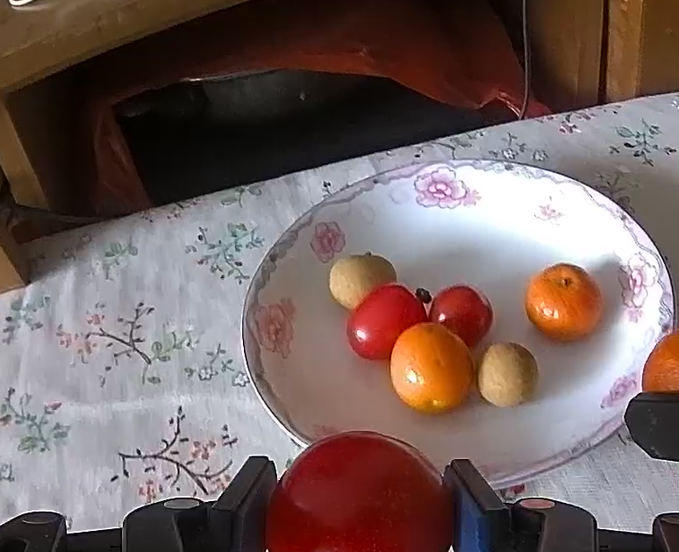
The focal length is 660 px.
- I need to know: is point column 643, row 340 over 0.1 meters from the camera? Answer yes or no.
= yes
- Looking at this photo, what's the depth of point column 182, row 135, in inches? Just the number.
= 18.2
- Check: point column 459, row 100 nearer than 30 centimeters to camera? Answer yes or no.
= no
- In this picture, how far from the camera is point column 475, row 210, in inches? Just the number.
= 12.9
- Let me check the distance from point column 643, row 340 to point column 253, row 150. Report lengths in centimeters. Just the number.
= 31.6
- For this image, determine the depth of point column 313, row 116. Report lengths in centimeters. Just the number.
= 48.3
